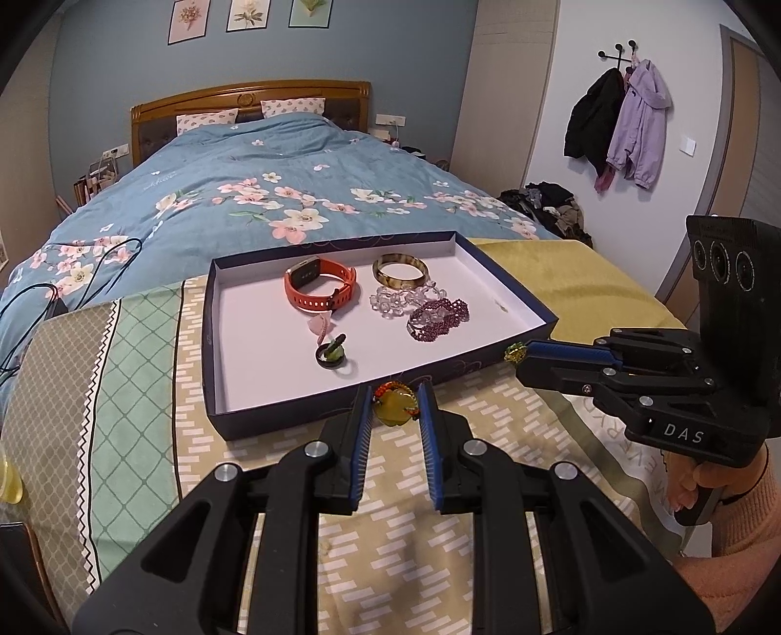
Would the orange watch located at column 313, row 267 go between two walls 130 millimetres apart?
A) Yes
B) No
A
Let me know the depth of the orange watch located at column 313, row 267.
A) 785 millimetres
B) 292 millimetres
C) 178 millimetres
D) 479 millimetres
B
